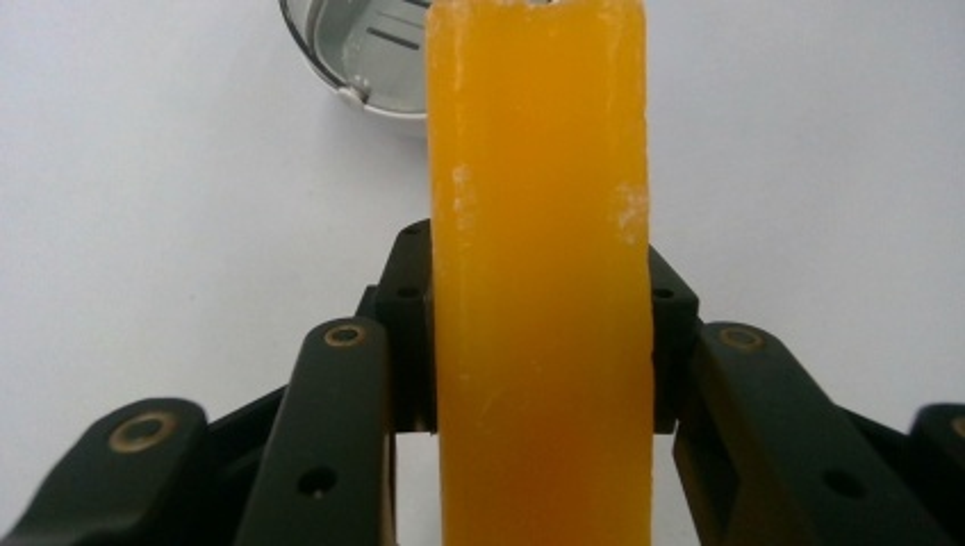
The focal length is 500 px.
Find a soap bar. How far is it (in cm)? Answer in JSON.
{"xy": [533, 62], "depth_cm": 7.1}
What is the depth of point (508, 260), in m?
0.07
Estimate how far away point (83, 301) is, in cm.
20.5
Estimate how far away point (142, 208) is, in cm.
20.8
